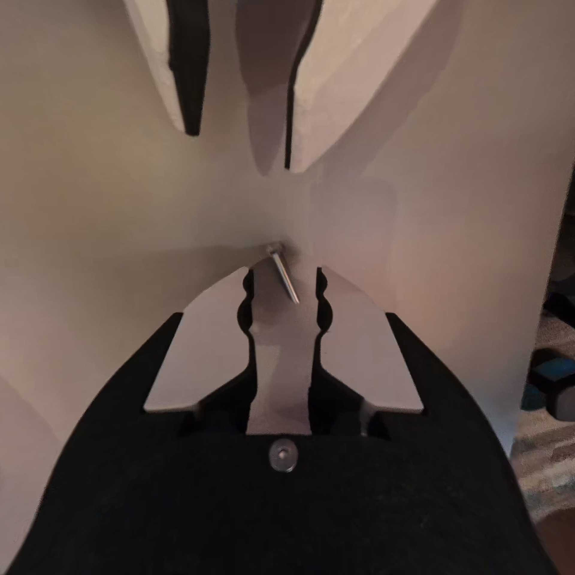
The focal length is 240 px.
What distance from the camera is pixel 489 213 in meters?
0.17

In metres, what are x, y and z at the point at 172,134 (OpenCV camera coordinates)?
(-0.061, -0.081, 0.128)

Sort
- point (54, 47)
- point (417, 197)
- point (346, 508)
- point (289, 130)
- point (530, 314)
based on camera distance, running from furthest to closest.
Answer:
point (530, 314), point (417, 197), point (54, 47), point (289, 130), point (346, 508)

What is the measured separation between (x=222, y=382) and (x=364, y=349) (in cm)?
4.5

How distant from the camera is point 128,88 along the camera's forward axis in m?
0.12

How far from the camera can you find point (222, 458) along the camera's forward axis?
0.159 feet

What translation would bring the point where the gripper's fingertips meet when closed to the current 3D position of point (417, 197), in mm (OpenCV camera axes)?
(87, -50, 16)

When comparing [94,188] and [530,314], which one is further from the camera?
[530,314]

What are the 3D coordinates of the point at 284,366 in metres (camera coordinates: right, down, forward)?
(-0.002, 0.065, 0.199)

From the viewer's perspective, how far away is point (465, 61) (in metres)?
0.13

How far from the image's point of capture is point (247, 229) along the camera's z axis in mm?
153

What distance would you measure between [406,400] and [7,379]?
253 millimetres

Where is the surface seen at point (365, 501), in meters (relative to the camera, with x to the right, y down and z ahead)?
(0.014, 0.038, 0.043)

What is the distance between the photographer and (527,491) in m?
1.89

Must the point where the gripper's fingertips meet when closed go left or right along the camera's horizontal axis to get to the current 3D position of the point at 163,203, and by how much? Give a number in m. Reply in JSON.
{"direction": "left", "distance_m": 0.071}

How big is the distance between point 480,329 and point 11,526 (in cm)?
46.6

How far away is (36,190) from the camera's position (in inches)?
5.08

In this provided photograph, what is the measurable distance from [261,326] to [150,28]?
0.15m

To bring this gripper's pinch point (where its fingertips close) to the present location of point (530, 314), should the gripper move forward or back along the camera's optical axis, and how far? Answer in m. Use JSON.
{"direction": "forward", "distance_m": 0.070}

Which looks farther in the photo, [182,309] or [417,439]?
[182,309]

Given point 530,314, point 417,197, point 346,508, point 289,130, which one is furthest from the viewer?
point 530,314

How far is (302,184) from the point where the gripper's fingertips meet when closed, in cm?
5.4

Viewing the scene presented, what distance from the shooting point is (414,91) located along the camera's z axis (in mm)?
136

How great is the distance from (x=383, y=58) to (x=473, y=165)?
0.15 metres

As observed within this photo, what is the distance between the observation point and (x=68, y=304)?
6.09 inches

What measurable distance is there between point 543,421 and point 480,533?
93.30 inches

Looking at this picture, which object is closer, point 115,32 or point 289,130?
point 289,130
